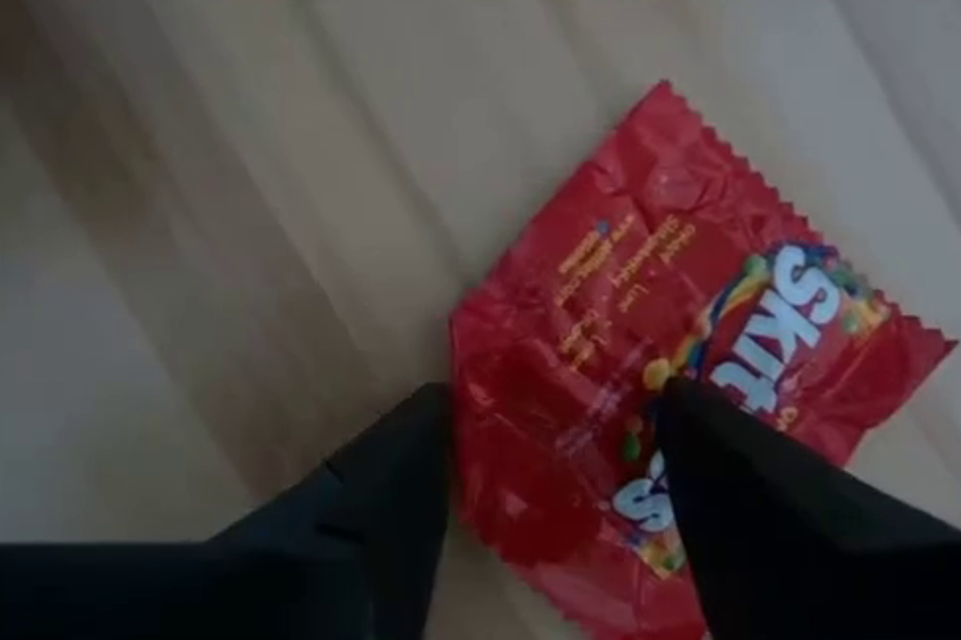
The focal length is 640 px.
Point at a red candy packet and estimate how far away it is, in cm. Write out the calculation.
Pixel: (668, 276)
Endpoints: (503, 558), (802, 217)
Apparent size = √((802 − 503)² + (558 − 217)²) = 454 px
Physical size ≈ 7.3 cm
Distance from the camera = focal length × physical size / apparent size = 640 × 7.3 / 454 = 10.3 cm
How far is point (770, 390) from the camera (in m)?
0.102
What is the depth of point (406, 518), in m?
0.073
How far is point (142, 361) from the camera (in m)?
0.098
